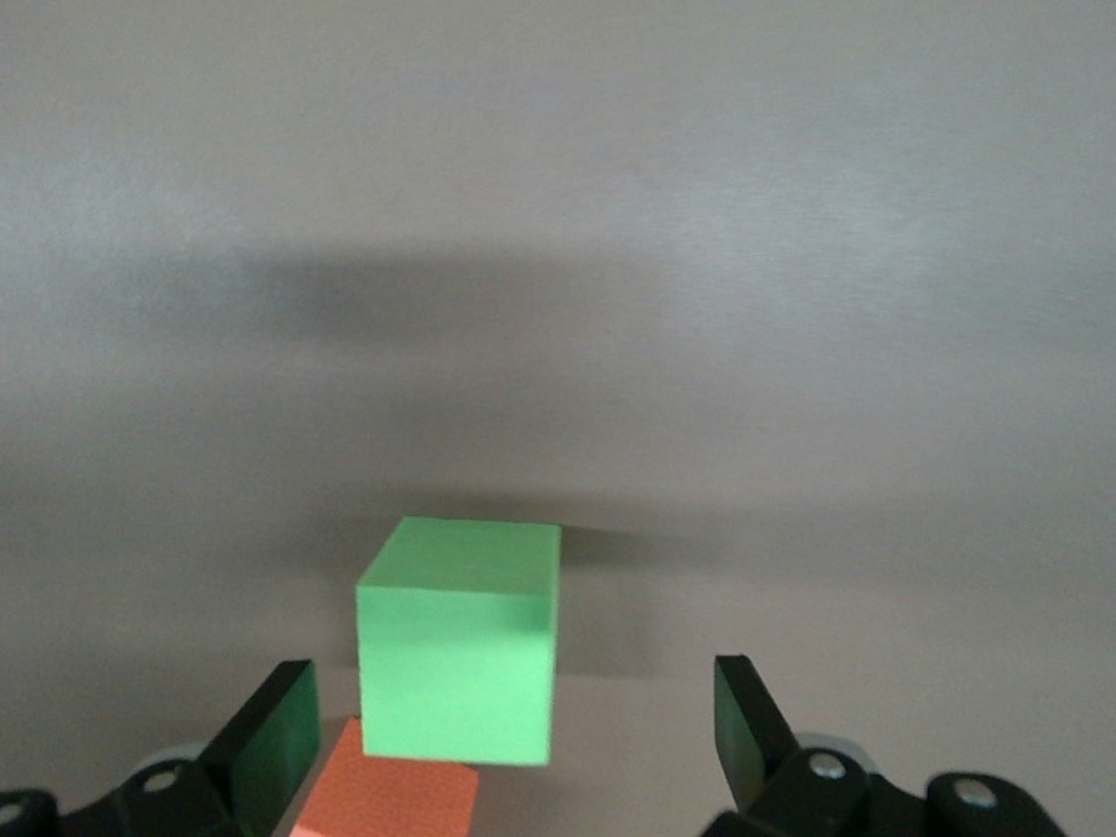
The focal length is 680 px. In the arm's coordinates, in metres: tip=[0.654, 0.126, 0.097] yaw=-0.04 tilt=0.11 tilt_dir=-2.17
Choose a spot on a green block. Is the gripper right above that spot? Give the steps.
Green block: pixel (459, 593)
Where the gripper would land: (535, 580)
Offset right in the image ~ -0.022 m
Offset up in the image ~ 0.000 m
Image right, in the arm's axes = (cos(yaw), sin(yaw)) = (cos(-0.04), sin(-0.04)) = (0.999, -0.040)
Image up, in the arm's axes = (-sin(yaw), cos(yaw)) = (0.040, 0.999)
Move = offset right * image right + offset up * image up = -0.022 * (0.999, -0.040) + 0.000 * (0.040, 0.999) = (-0.022, 0.001) m
New position = tip + move = (0.654, 0.126) + (-0.022, 0.001) = (0.632, 0.127) m
Length of the move = sqrt((-0.022)**2 + 0.001**2) = 0.022 m
Lined up (within 0.02 m)? 0.022 >= 0.02, so no
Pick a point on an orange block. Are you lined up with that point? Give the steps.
Orange block: pixel (367, 794)
Where the gripper would land: (535, 580)
Offset right in the image ~ -0.070 m
Offset up in the image ~ -0.103 m
Image right, in the arm's axes = (cos(yaw), sin(yaw)) = (cos(-0.04), sin(-0.04)) = (0.999, -0.040)
Image up, in the arm's axes = (-sin(yaw), cos(yaw)) = (0.040, 0.999)
Move = offset right * image right + offset up * image up = -0.070 * (0.999, -0.040) + (-0.103) * (0.040, 0.999) = (-0.074, -0.100) m
New position = tip + move = (0.654, 0.126) + (-0.074, -0.100) = (0.580, 0.026) m
Length of the move = sqrt((-0.074)**2 + (-0.100)**2) = 0.124 m
Lined up (within 0.02 m)? 0.124 >= 0.02, so no
